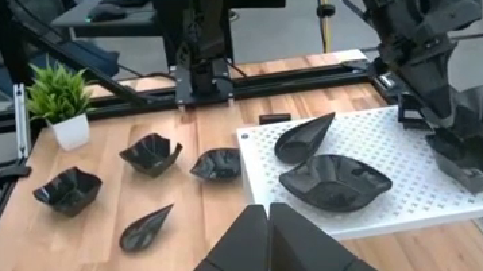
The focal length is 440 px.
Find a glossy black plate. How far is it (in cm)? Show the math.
Location: (333, 182)
Edge pixels: (293, 169), (375, 196)
Size in pixels = sqrt((375 - 293)^2 + (196 - 169)^2) = 86 px
Physical size: about 8.7 cm
Distance from the camera = focal length * physical size / size in pixels = 440 * 8.7 / 86 = 44.5 cm
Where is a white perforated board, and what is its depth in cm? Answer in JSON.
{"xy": [427, 200], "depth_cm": 45.0}
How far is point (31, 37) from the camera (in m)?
0.82
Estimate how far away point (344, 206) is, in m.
0.42
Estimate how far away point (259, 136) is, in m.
0.58
